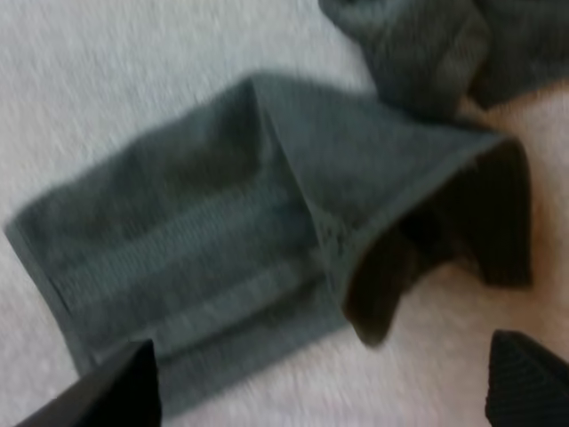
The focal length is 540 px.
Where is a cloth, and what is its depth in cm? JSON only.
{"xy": [295, 199], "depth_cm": 31.0}
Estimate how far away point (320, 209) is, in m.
0.239
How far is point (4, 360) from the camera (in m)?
0.333
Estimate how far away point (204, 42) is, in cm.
33.1
